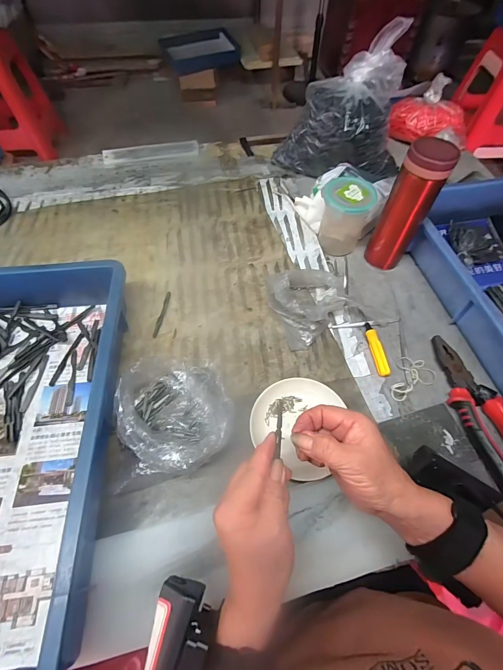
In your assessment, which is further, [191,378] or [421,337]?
[421,337]

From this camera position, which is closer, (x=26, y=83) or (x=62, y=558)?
(x=62, y=558)

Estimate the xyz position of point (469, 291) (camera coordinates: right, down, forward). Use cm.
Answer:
(29.2, -5.8, 43.6)

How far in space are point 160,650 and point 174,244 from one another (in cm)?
51.3

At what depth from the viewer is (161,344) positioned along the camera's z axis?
46.1cm

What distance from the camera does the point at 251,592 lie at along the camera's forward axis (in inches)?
9.17

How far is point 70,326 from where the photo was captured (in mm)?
466

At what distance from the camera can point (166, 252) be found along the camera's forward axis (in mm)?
559

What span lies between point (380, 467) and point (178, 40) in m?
2.54

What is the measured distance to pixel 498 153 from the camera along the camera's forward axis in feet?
5.93

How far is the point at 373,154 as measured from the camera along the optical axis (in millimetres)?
623

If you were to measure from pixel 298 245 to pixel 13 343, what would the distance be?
46.0 centimetres

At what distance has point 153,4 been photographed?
6.602 feet

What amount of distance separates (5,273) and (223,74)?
89.32 inches

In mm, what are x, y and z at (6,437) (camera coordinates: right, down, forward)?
(-288, 120, 382)

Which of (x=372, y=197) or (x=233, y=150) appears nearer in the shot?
(x=372, y=197)

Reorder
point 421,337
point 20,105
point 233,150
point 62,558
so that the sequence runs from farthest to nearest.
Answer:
point 20,105
point 233,150
point 421,337
point 62,558

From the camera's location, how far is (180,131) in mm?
2448

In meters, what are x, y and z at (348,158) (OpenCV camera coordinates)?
(0.177, -0.324, 0.596)

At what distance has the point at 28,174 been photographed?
0.65 m

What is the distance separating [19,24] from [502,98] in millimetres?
2624

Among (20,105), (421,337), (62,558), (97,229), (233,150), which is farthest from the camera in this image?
(20,105)

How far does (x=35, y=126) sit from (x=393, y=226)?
1.92 meters
